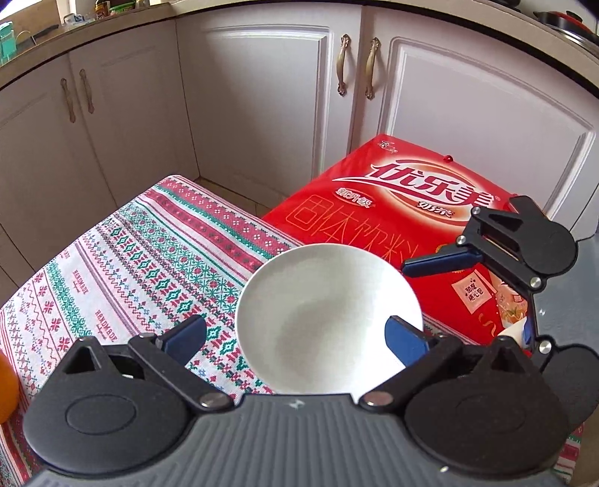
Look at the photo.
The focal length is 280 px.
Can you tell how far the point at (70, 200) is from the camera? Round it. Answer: I'd estimate 65 centimetres.
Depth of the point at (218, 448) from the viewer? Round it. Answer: It's roughly 4 centimetres from the lens.
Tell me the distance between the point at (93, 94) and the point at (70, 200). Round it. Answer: My estimate is 34 centimetres.
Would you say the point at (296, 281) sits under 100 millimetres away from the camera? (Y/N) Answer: N
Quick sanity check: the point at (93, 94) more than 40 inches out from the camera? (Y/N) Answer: N
